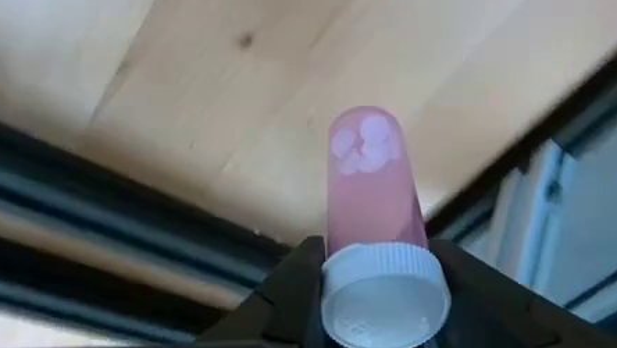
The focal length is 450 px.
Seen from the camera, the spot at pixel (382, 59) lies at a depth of 159mm.
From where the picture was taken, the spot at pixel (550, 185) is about 186mm away.
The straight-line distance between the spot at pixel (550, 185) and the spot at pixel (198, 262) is 152mm.
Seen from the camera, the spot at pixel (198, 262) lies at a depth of 186mm.
